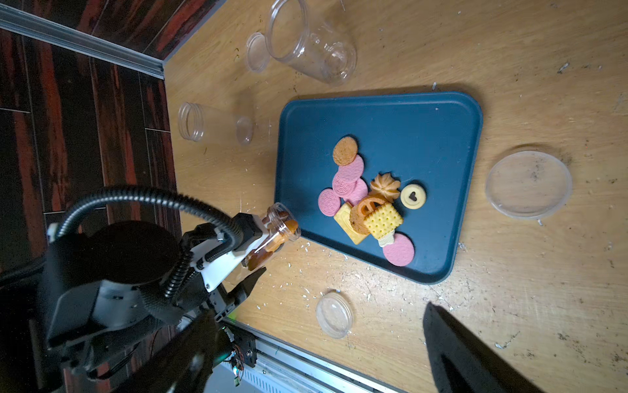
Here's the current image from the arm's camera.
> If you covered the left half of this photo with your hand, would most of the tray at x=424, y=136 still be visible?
yes
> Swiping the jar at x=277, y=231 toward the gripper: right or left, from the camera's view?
right
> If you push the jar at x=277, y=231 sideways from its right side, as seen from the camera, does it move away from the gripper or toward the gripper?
away from the gripper
